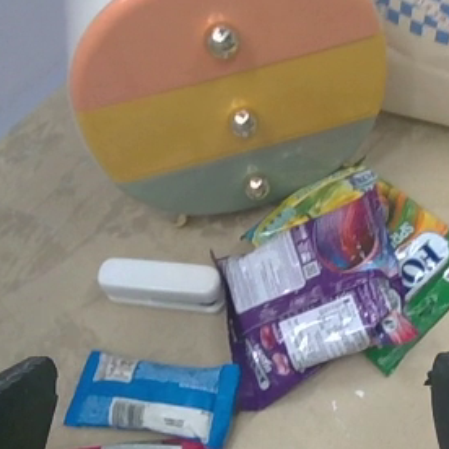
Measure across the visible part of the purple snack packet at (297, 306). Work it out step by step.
Real size ≈ 14.5 cm
Edge pixels: (229, 338), (398, 261)
Apparent size = √((398 - 229)² + (338 - 261)²) = 186 px
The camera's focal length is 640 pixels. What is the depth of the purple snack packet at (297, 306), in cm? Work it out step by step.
Distance from the camera = focal length × real size / apparent size = 640 × 14.5 / 186 = 49.9 cm
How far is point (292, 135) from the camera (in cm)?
49.7
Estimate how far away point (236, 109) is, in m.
0.46
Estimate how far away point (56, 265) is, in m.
0.58
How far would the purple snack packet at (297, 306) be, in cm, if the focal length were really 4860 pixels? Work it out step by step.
Distance from the camera = focal length × real size / apparent size = 4860 × 14.5 / 186 = 378.9 cm
